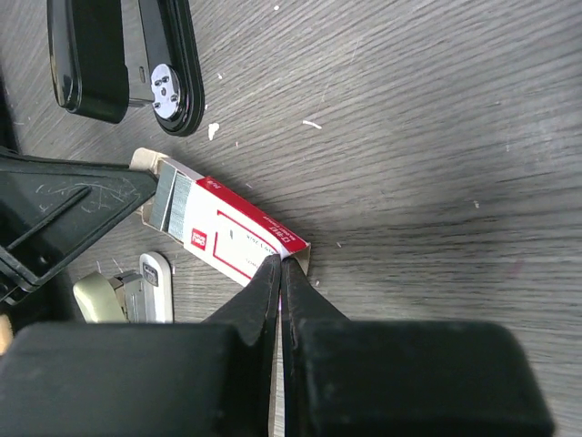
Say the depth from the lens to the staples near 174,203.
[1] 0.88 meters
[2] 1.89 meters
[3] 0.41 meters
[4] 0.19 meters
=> 4
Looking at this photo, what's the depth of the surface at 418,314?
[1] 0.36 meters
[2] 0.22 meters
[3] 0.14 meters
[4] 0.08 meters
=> 3
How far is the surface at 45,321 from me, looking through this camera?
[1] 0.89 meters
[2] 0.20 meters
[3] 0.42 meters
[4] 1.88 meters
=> 3
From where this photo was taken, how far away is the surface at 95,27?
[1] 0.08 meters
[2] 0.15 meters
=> 2
